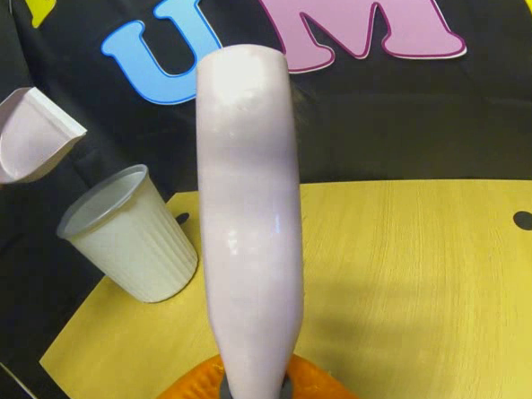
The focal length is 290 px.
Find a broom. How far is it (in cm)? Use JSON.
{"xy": [250, 234], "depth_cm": 9.1}
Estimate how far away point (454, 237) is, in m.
0.378
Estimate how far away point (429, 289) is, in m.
0.332
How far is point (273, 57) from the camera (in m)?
0.090
